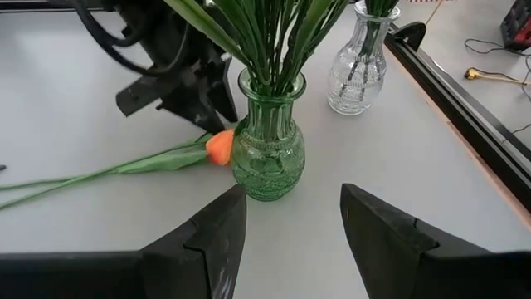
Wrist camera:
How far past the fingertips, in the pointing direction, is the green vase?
4.6 in in the pointing direction.

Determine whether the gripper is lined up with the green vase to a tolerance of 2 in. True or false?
true

